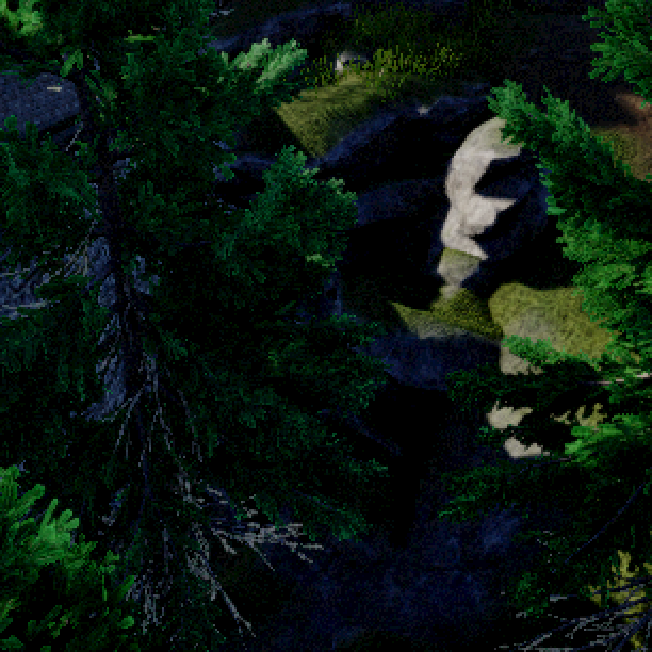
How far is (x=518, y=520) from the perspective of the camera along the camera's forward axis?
413 inches

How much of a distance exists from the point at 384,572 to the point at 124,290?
6.94 m

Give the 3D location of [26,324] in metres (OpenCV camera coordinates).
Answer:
(-2.71, 0.00, 6.12)

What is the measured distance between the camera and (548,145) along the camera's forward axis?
16.4ft

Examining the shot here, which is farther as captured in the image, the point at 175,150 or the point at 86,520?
the point at 86,520

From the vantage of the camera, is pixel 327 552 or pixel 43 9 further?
pixel 327 552

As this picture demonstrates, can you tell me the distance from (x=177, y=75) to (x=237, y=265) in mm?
1599

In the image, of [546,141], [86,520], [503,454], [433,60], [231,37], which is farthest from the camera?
[231,37]

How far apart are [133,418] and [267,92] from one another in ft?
12.9

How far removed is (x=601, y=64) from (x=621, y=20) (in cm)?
39

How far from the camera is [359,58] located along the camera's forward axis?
16104 mm

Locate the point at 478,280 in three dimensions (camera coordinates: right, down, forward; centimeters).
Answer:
(295, -88, 1337)

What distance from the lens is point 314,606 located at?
11507 millimetres

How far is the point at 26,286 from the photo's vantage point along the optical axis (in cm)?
1198

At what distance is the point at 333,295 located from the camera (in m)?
15.0

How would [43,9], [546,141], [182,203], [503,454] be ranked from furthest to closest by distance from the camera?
[503,454] → [182,203] → [43,9] → [546,141]

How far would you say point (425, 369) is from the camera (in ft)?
40.7

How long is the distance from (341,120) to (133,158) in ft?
25.8

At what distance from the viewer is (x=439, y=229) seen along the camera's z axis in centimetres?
1422

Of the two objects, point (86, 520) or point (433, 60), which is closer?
point (86, 520)

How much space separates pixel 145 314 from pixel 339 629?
6625mm

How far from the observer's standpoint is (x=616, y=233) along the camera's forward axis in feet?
18.0

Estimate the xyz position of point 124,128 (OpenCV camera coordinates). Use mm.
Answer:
(-1867, -1814, 6339)
